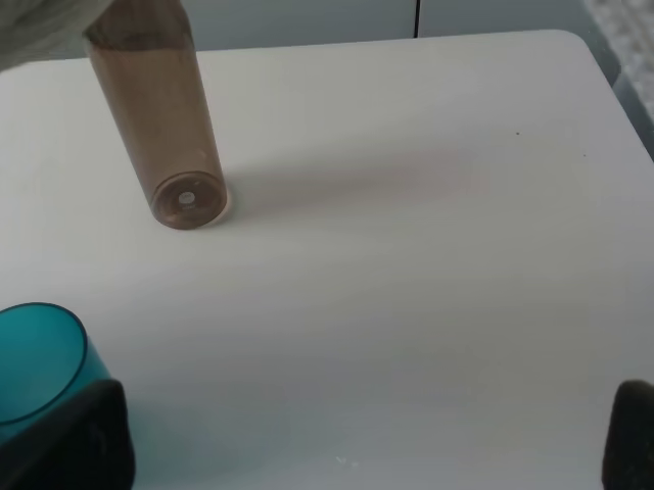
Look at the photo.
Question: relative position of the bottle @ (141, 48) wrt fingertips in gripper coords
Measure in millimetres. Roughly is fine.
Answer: Left: 101 millimetres / up: 40 millimetres / forward: 276 millimetres.

